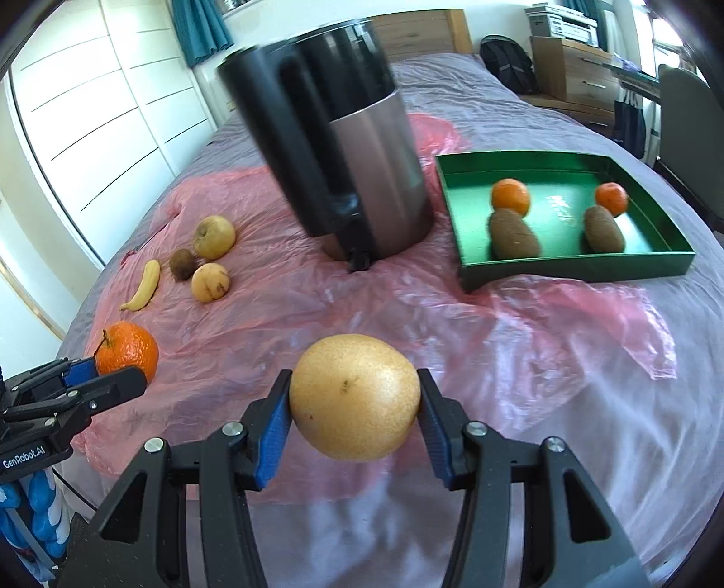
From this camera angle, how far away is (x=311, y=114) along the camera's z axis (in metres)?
0.16

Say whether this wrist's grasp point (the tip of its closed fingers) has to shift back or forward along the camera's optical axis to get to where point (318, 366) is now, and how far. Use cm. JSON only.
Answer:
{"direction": "back", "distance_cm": 3.2}

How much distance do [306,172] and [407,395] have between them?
13.8 cm

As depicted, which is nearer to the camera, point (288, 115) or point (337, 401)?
point (337, 401)

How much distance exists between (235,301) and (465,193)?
0.29 meters

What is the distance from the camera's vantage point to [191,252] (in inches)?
16.00

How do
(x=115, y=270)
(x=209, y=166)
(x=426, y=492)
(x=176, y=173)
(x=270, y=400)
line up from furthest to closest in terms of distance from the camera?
(x=176, y=173) > (x=209, y=166) > (x=115, y=270) > (x=426, y=492) > (x=270, y=400)

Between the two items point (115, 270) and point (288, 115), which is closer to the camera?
point (288, 115)

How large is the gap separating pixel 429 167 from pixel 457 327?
268 mm

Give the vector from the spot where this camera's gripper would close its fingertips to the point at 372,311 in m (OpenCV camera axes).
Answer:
(0.014, -0.030, 0.082)

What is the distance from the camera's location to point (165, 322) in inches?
12.15

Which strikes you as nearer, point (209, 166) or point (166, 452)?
point (166, 452)

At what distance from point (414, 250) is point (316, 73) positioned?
0.18 m

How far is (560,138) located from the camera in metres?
0.36

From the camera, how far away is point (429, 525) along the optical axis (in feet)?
0.38

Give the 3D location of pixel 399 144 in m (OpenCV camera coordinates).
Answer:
(0.040, -0.139, 0.212)

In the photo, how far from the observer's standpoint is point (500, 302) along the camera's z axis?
0.574 feet

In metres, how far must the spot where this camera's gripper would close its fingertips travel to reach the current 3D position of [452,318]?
0.09

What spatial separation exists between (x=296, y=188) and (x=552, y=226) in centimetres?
25.2

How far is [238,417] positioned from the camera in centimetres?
18.8

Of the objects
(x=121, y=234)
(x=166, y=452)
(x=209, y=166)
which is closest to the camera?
(x=166, y=452)

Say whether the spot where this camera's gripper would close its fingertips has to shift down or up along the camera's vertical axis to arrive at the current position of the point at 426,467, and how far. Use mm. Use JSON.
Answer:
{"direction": "down", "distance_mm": 58}

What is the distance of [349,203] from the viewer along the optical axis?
0.22 m

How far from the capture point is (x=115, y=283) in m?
0.45

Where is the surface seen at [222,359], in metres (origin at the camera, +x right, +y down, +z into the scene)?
(-0.119, 0.051, 0.231)

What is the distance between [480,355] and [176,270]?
1.350 feet

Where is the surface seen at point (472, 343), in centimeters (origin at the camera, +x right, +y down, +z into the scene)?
(7.4, 2.5, 16.0)
